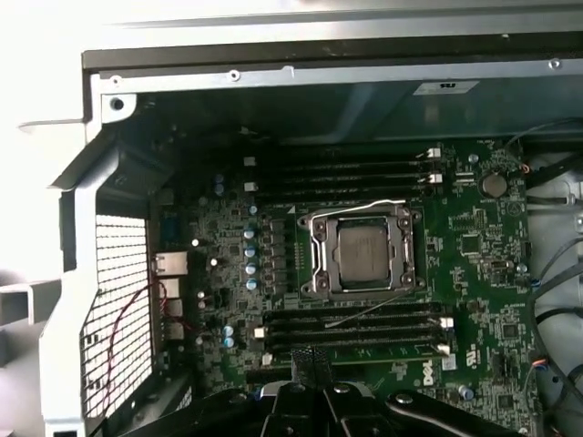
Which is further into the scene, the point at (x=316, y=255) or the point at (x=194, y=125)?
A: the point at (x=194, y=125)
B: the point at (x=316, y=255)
B

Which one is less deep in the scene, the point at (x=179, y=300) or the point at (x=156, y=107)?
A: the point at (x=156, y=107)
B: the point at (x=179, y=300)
A

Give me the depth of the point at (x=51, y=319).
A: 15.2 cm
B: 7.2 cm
A

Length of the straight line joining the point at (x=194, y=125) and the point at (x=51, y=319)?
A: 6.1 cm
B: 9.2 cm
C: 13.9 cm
C

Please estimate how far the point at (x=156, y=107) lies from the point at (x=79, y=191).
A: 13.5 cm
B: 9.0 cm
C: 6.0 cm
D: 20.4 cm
C

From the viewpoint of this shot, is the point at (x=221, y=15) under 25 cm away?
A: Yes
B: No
A

